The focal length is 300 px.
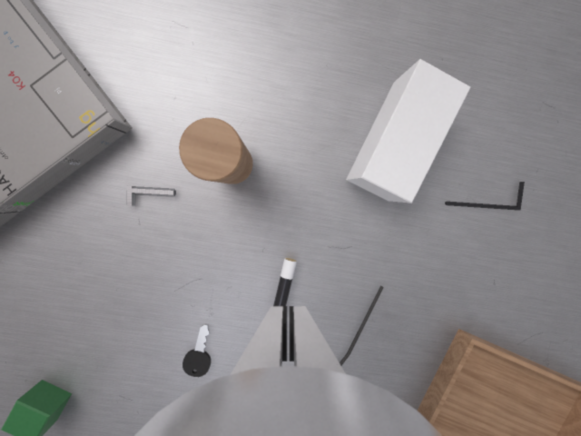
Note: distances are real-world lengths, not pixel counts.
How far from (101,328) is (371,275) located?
0.754 feet

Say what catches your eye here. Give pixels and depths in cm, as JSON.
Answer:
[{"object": "hex key", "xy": [147, 192], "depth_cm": 23.4}, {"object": "cylinder", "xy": [215, 152], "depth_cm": 15.8}, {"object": "block", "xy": [408, 133], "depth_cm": 20.2}, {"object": "battery", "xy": [285, 282], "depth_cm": 24.2}]

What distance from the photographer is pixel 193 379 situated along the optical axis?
0.256 metres

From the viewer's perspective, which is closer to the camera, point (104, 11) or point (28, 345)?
point (104, 11)

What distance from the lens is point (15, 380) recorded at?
247mm

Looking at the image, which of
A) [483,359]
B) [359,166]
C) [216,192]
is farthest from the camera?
[483,359]

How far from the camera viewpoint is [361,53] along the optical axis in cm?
23.9

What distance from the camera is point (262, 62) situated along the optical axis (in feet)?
0.771

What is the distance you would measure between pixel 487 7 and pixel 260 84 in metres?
0.193

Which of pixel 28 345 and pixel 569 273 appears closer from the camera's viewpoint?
pixel 28 345

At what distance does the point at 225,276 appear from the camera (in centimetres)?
24.9

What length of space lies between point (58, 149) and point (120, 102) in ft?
0.186

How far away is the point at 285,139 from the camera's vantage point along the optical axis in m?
0.242

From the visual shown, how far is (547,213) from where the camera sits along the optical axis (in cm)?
26.0

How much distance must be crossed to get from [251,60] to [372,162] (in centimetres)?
12.6

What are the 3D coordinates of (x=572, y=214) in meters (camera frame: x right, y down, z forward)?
(0.246, -0.003, 0.262)

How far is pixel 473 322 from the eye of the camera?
266 mm

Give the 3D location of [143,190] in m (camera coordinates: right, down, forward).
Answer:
(-0.114, -0.022, 0.233)
